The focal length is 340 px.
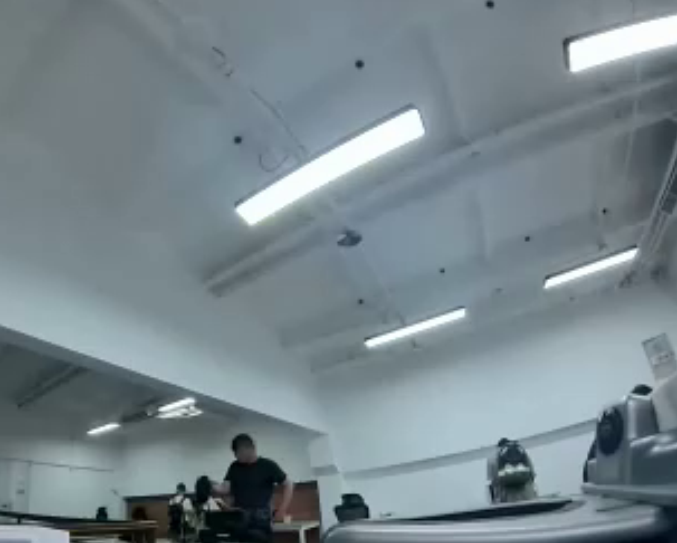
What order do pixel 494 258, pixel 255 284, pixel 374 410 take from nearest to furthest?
1. pixel 255 284
2. pixel 494 258
3. pixel 374 410

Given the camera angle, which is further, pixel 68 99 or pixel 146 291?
pixel 146 291

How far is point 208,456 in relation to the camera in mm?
4708

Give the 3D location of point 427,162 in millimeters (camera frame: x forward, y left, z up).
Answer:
(3154, -785, 946)

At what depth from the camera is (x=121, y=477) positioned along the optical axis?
4.117m

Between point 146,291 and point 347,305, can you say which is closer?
point 146,291

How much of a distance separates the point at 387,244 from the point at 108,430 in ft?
17.297

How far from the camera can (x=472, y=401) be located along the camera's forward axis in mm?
4764

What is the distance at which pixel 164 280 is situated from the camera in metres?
2.956

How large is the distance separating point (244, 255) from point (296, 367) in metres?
2.087

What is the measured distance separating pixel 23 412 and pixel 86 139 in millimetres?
4874

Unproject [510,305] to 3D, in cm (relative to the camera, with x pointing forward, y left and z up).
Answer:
(487.5, -239.5, -36.0)

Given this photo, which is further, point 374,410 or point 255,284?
point 374,410

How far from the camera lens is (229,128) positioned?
2.602 m

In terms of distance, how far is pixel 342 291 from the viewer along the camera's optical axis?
438.8 cm

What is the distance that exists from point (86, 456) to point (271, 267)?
4.634 meters

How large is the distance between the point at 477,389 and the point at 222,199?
13.746 ft

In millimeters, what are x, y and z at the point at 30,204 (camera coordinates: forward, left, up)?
(1869, 2149, 674)

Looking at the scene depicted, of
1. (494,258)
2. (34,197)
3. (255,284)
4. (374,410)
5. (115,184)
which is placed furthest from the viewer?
(374,410)

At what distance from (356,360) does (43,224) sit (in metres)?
4.663

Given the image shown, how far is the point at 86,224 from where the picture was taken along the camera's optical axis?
2.316 meters

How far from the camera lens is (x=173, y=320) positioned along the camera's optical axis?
9.302ft

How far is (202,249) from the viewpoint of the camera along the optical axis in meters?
3.366
